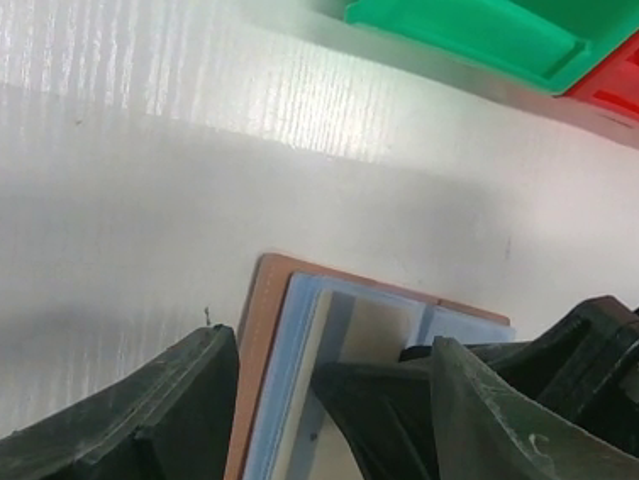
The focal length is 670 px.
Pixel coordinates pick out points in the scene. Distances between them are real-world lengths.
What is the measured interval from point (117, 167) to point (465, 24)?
0.419ft

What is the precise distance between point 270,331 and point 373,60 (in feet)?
0.368

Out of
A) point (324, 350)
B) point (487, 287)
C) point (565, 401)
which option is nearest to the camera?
point (565, 401)

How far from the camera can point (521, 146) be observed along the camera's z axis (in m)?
0.326

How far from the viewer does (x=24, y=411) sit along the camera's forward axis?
7.92 inches

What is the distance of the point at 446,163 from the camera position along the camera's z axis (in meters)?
0.296

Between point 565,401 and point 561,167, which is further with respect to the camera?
point 561,167

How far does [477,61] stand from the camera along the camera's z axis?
0.834ft

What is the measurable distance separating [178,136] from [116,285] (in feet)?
0.169

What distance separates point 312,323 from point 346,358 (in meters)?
0.024

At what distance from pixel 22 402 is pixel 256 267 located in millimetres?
87

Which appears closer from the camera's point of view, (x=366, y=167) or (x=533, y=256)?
(x=366, y=167)

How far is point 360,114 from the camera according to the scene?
0.261 metres

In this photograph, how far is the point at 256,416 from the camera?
0.247 metres

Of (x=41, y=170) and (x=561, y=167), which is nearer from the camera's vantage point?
(x=41, y=170)

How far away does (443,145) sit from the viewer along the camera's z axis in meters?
0.292

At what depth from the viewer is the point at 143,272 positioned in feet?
0.711

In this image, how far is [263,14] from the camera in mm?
230

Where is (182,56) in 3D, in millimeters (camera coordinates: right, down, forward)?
(-43, -58, 215)

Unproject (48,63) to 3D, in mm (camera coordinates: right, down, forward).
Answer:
(-76, -50, 192)

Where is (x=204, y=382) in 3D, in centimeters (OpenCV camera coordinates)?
(-2.1, 2.5, 11.9)

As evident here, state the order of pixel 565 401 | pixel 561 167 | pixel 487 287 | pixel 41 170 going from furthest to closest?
pixel 561 167, pixel 487 287, pixel 41 170, pixel 565 401
